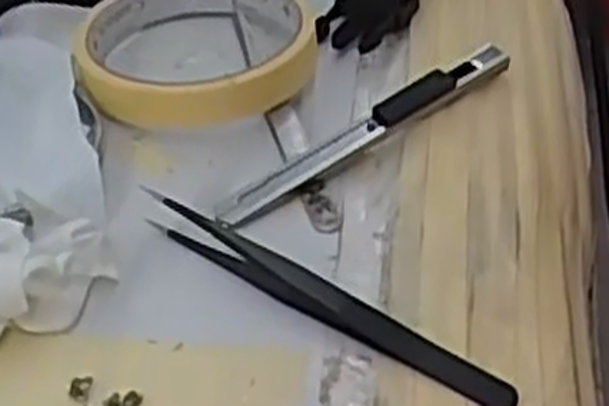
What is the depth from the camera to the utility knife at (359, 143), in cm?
38.1
